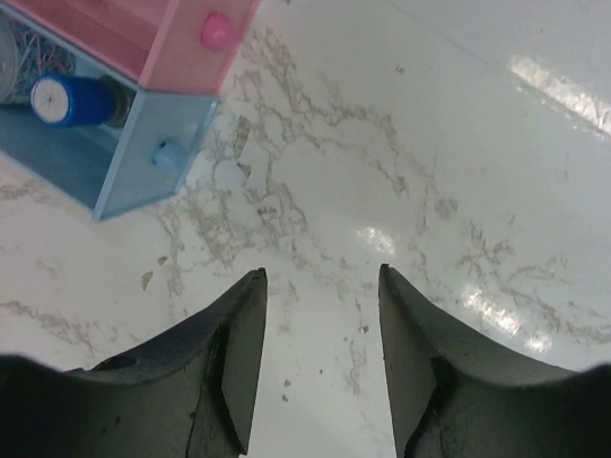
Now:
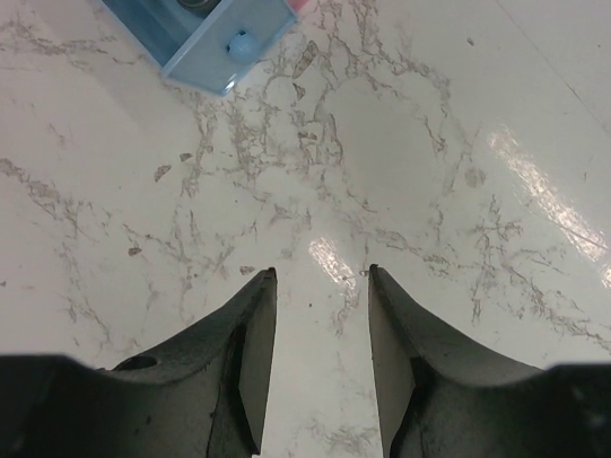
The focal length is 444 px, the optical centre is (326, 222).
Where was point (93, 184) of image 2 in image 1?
[91, 305]
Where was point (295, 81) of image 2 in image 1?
[238, 161]
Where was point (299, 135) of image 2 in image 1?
[259, 212]
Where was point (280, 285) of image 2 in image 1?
[287, 359]
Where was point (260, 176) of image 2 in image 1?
[235, 261]
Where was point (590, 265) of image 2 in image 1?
[598, 268]
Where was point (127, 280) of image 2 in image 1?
hidden
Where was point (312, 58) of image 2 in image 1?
[247, 133]
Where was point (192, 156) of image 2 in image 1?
[168, 257]
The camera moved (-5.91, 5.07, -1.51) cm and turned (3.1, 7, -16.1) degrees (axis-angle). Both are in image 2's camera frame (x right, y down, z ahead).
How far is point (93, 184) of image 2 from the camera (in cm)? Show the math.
Match in image 1: (91, 305)
Lens distortion: small
Without the rotation = (91, 305) rotated by (-3.1, -7, 16.1) degrees = (-4, 255)
Shift in x = -4 - 93 = -97 px
Pixels from centre = -4 - 326 = -330 px
Depth = (focal length * move right - pixels from centre * move ahead) / shift = (444 * (-5.91) - (-330) * (-1.51)) / (-97) = (-2624.04 - 498.3) / (-97) = -3122.34 / (-97) = 32.2 cm
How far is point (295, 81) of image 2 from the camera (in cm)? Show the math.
Match in image 1: (238, 161)
Lens distortion: small
Without the rotation = (238, 161) rotated by (-3.1, -7, 16.1) degrees = (199, 153)
Shift in x = 199 - 295 = -96 px
Pixels from centre = 199 - 326 = -127 px
Depth = (focal length * move right - pixels from centre * move ahead) / shift = (444 * (-5.91) - (-127) * (-1.51)) / (-96) = (-2624.04 - 191.77) / (-96) = -2815.81 / (-96) = 29.3 cm
